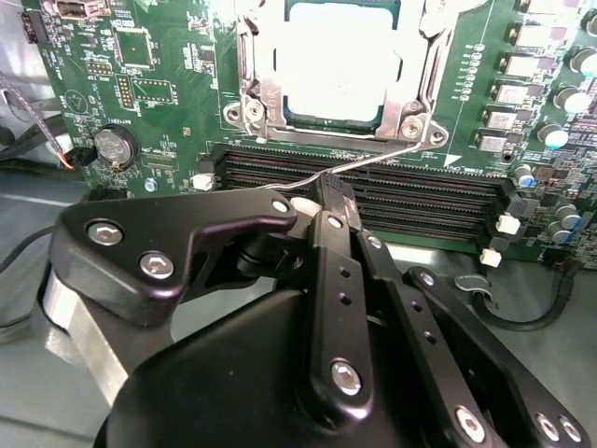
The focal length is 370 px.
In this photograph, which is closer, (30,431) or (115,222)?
(115,222)

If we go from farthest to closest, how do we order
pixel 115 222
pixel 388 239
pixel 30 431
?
1. pixel 388 239
2. pixel 30 431
3. pixel 115 222

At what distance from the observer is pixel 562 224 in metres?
0.17

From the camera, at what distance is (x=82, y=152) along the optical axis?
201 mm

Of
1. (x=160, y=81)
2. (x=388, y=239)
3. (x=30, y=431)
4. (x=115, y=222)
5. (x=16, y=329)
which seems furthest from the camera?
(x=388, y=239)

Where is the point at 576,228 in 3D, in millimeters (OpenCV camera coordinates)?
(133, 3, 175)

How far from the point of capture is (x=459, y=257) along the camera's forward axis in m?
0.20

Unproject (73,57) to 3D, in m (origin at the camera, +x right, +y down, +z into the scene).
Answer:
(-0.107, -0.078, 0.174)

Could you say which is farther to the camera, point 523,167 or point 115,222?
point 523,167

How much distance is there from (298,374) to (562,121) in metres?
0.15

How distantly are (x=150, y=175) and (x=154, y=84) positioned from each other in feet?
0.18

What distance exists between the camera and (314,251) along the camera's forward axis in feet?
0.33

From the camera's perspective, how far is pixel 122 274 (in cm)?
6.7

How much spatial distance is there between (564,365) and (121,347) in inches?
6.70

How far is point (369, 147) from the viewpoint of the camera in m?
0.17

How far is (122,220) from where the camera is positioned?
0.08 metres

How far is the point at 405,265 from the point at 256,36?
0.13 meters

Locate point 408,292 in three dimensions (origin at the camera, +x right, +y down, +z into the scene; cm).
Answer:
(3.0, 1.9, 9.9)

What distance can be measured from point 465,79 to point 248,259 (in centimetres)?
11.2

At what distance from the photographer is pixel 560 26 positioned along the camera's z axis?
130mm

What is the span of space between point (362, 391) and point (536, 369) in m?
0.13

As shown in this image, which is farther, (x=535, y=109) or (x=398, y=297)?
(x=535, y=109)

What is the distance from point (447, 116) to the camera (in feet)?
0.52
